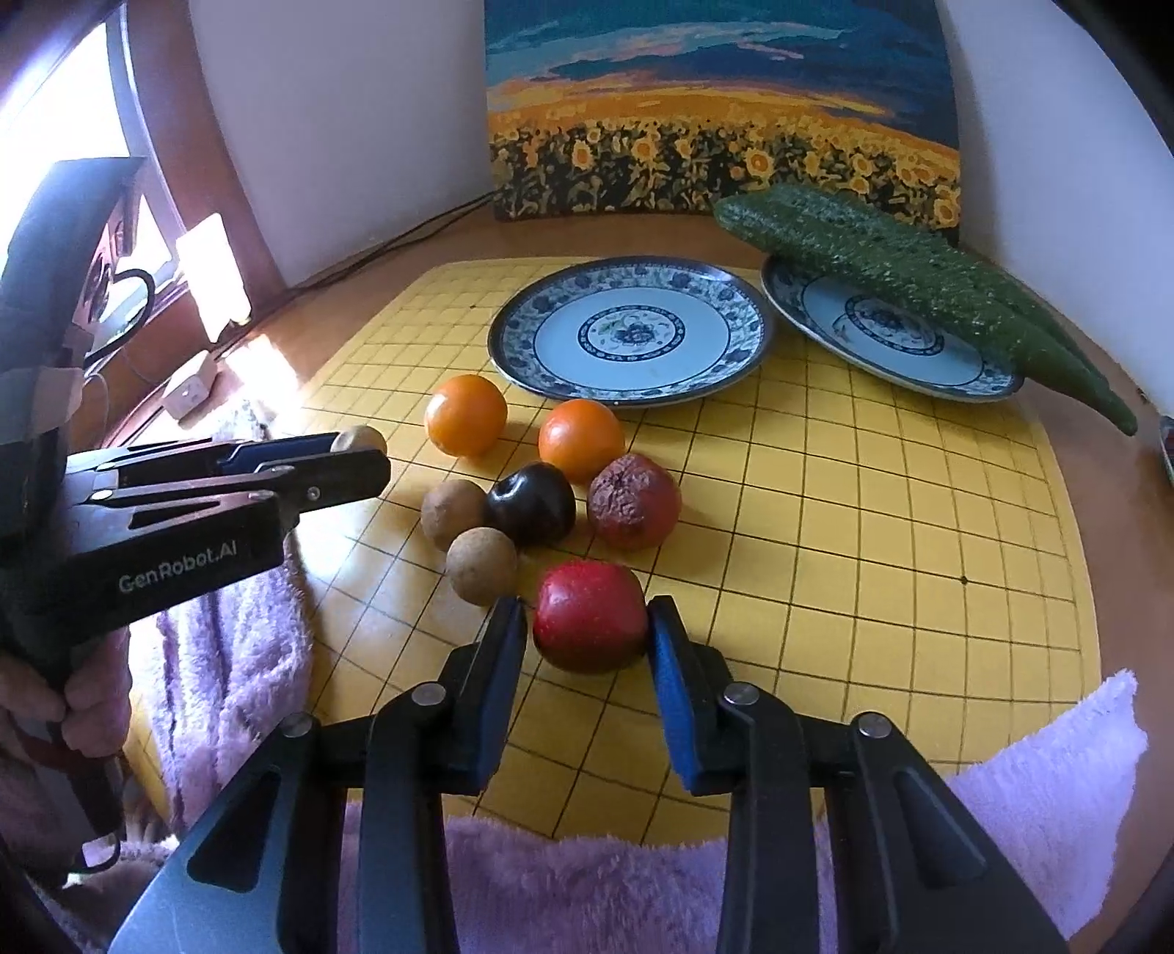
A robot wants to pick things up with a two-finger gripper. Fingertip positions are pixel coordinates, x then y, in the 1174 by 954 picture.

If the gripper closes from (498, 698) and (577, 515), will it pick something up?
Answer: No

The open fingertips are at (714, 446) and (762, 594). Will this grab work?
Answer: No

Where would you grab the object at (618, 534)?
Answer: [[557, 532], [713, 517]]

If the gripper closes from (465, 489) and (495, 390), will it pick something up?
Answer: Yes

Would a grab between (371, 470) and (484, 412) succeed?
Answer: No

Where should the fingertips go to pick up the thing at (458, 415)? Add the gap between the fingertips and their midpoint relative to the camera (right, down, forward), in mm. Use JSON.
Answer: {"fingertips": [[414, 465], [535, 409]], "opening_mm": 57, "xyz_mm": [-48, -24, 185]}

